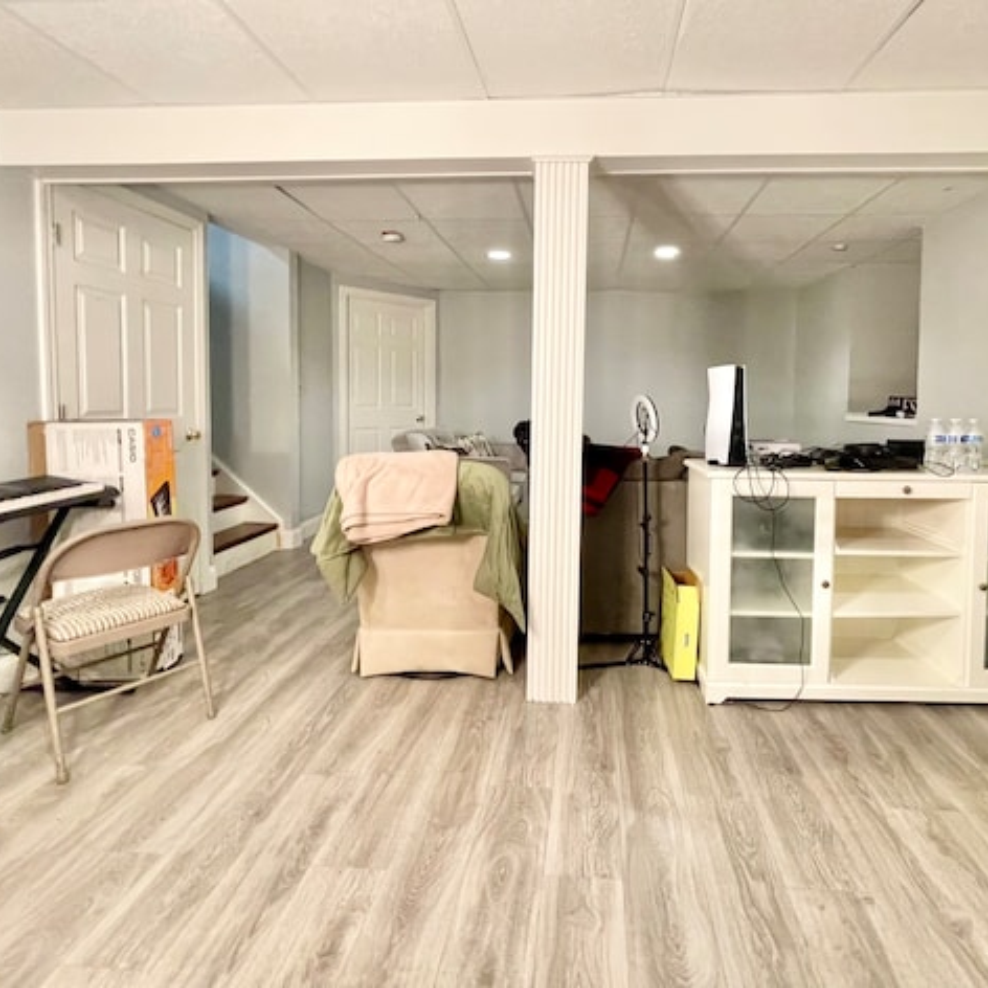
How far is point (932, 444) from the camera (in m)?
2.84
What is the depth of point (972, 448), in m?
2.76
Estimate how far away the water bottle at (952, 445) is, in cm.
278.1
